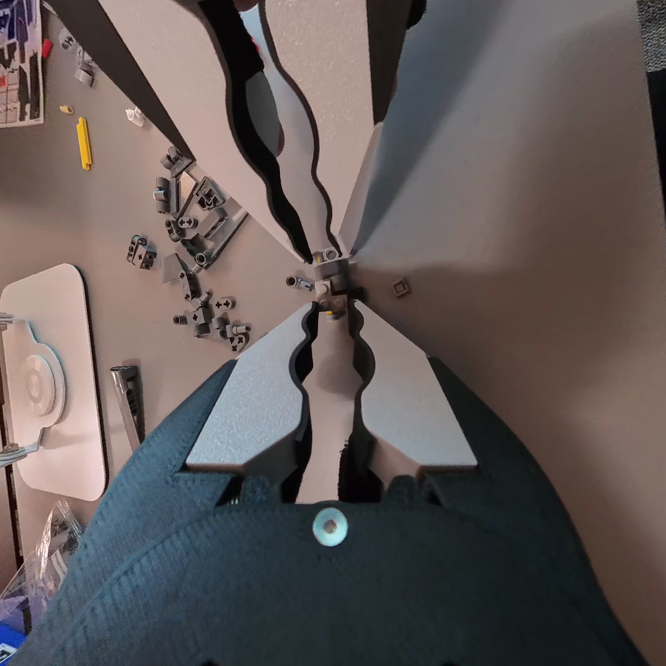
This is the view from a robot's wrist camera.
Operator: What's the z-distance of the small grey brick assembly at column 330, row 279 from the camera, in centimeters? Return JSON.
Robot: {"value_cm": 14.8}
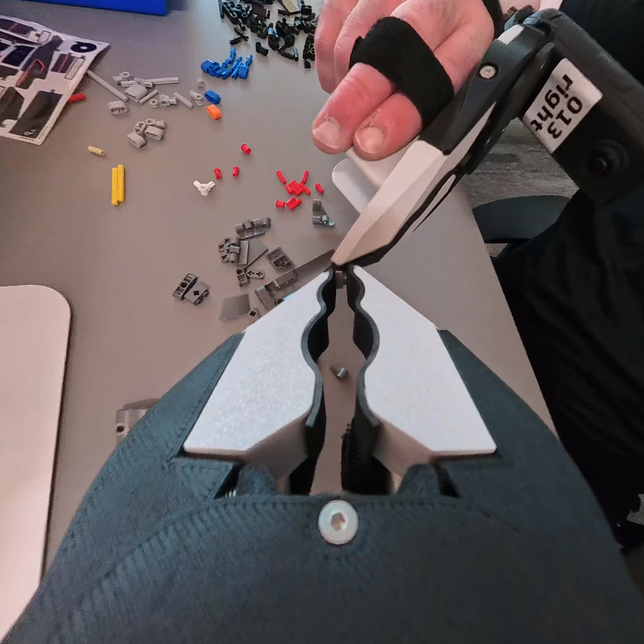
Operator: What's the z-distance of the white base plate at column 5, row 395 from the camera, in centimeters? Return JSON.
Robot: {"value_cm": 22.9}
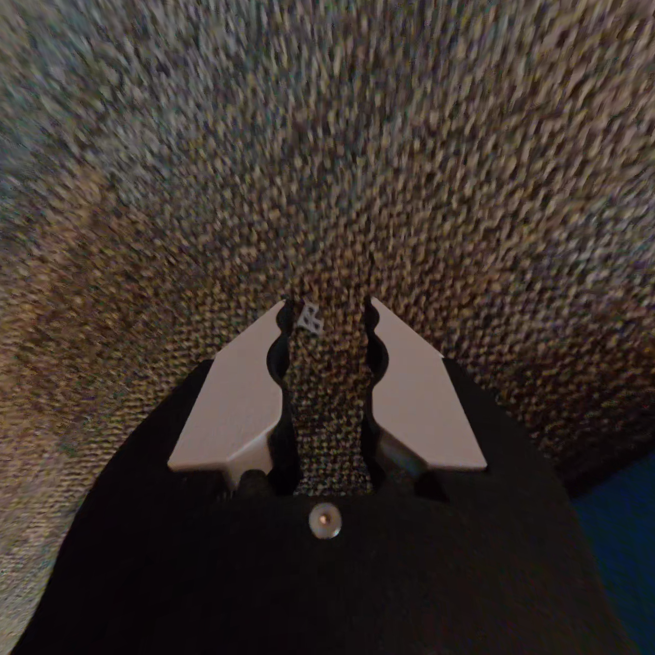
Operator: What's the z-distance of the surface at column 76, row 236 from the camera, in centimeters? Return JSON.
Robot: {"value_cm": 18.0}
